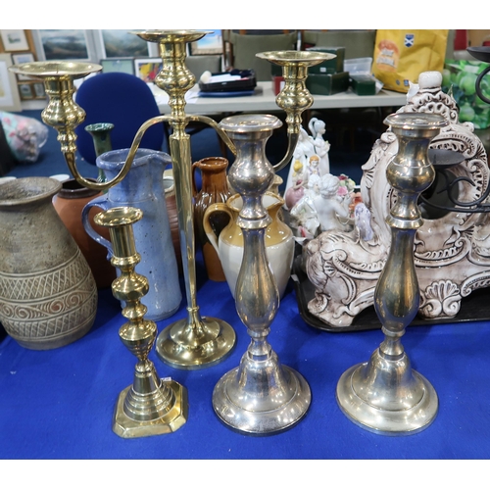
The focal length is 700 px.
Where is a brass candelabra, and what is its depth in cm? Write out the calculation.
Position in the image: (174, 80)
Edges: (148, 30), (210, 363)
Apparent size = √((210 − 148)² + (363 − 30)²) = 339 px
Real size ≈ 39.3 cm
Depth = focal length × real size / apparent size = 700 × 39.3 / 339 = 81.2 cm
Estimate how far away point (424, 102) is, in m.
0.856
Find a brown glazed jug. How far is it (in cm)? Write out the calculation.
Position in the image: (203, 202)
Edges: (210, 157), (211, 279)
Apparent size = √((211 − 210)² + (279 − 157)²) = 122 px
Real size ≈ 17.6 cm
Depth = focal length × real size / apparent size = 700 × 17.6 / 122 = 101.0 cm
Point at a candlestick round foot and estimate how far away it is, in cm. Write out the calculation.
Position in the image: (387, 397)
Edges: (338, 383), (437, 410)
Apparent size = √((437 − 338)² + (410 − 383)²) = 103 px
Real size ≈ 11.7 cm
Depth = focal length × real size / apparent size = 700 × 11.7 / 103 = 79.5 cm
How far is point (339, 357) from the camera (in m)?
0.890
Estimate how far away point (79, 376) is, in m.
0.877
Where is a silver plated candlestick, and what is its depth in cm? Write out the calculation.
Position in the image: (398, 298)
Edges: (383, 433), (416, 116)
Apparent size = √((416 − 383)² + (433 − 116)²) = 319 px
Real size ≈ 35.6 cm
Depth = focal length × real size / apparent size = 700 × 35.6 / 319 = 78.1 cm
